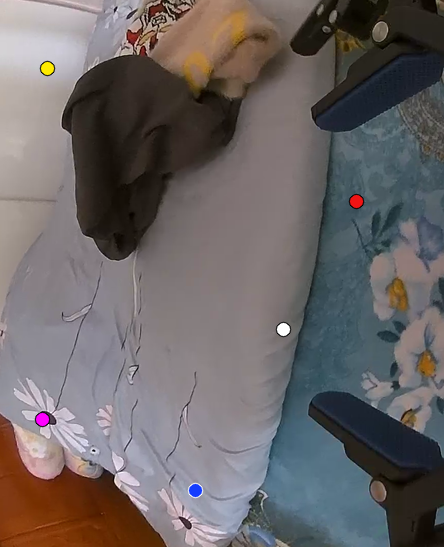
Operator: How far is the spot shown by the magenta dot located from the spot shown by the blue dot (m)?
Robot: 0.467 meters
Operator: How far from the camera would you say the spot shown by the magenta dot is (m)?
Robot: 0.626 meters
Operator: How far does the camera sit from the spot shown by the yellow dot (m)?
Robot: 1.003 meters
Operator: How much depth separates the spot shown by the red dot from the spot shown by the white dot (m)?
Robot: 0.043 meters
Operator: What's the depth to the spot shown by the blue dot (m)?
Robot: 0.391 meters
